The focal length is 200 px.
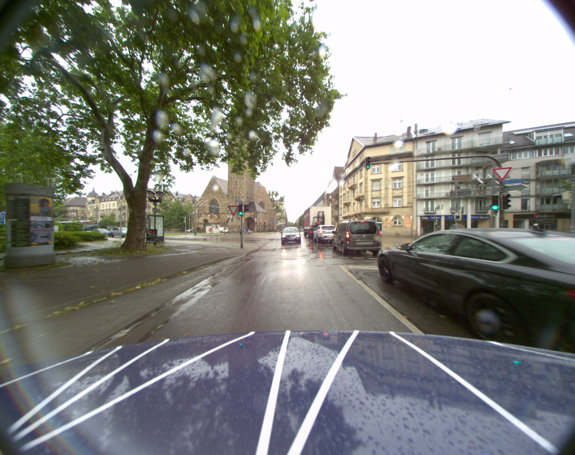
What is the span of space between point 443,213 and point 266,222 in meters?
50.5

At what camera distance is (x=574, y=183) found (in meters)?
33.0

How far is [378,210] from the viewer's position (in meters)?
41.1

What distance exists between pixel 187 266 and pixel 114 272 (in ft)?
7.31

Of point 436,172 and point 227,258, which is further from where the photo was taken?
point 436,172

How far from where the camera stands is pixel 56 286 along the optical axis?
5300 millimetres

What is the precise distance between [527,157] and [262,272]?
53.1 metres

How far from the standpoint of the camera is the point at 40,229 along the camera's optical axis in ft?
22.7

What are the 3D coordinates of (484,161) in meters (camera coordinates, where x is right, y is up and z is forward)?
(33.09, 11.45, 34.19)

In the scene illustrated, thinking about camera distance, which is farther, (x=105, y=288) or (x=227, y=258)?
(x=227, y=258)

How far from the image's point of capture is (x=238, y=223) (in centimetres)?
7000

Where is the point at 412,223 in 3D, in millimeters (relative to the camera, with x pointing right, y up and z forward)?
(23882, 1263, 38846)

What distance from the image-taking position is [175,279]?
644 cm

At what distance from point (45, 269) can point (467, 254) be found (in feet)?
38.9

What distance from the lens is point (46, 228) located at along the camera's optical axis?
23.2ft

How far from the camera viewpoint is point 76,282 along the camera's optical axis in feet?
18.5

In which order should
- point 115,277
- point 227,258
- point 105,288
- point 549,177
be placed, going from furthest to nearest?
point 549,177
point 227,258
point 115,277
point 105,288

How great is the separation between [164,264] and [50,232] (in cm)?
378

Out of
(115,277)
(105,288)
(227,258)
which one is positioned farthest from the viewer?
(227,258)

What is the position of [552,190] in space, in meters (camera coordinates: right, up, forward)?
(43.02, 6.40, 32.97)

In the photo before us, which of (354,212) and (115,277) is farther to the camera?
(354,212)

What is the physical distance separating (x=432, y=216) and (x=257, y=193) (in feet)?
190

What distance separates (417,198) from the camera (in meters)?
38.6
